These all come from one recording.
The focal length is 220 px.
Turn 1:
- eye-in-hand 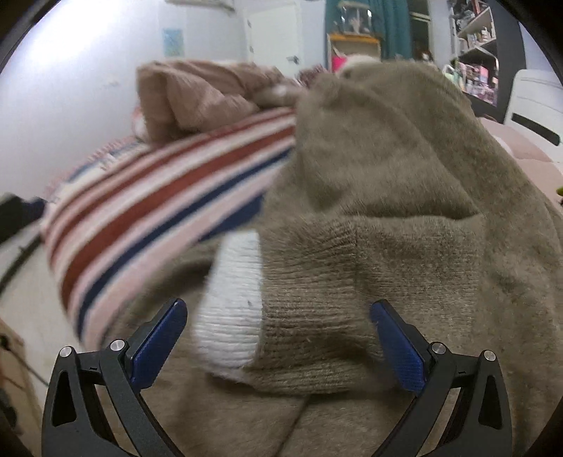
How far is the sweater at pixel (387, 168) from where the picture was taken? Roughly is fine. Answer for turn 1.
About 0.14 metres.

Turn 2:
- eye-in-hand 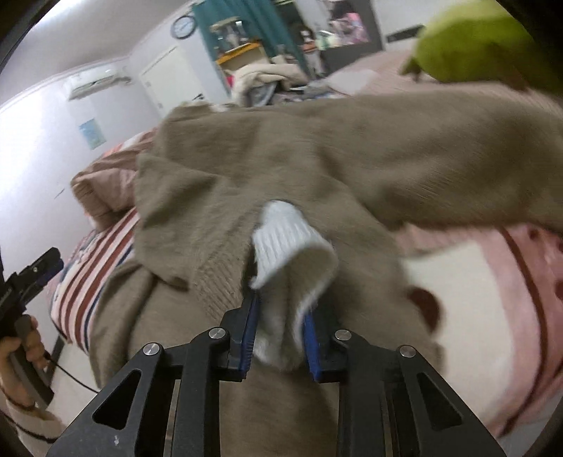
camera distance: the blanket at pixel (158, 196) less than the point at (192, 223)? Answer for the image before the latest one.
No.

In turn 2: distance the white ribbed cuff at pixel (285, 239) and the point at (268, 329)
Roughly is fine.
About 0.05 metres.

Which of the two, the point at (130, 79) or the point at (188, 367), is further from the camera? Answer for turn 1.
The point at (130, 79).

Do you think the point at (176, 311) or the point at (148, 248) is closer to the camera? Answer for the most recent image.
The point at (176, 311).

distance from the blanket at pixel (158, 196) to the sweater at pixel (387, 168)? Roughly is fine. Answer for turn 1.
About 0.31 metres.

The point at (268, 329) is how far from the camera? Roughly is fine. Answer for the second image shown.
About 0.10 metres.

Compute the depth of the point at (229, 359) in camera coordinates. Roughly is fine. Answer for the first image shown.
About 0.10 metres.

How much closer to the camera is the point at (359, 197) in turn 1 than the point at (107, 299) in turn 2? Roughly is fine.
0.14 metres.

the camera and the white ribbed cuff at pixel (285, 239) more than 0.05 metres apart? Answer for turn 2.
Yes.

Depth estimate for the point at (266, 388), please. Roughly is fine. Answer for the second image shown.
About 0.12 metres.

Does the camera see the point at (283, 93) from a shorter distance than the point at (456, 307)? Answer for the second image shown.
No.

